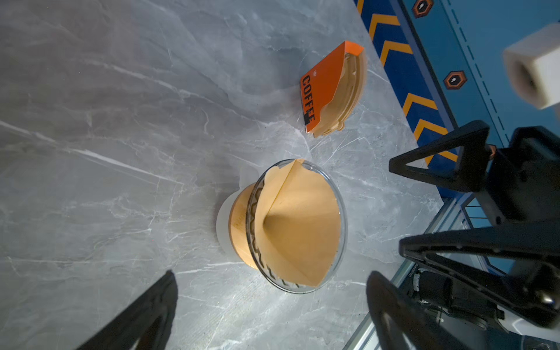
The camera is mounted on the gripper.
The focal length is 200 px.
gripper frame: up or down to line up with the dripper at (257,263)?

Down.

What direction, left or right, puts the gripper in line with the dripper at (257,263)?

Left.

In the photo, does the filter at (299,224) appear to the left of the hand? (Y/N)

N.

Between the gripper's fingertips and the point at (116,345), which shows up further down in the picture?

The point at (116,345).

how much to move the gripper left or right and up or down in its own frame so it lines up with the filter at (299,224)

3.3 centimetres to the right / 6.1 centimetres down.

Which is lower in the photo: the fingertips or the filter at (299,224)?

The fingertips.

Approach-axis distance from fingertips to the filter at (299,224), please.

Approx. 11.0 centimetres.

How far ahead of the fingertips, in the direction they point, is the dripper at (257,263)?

Approx. 4.5 centimetres.

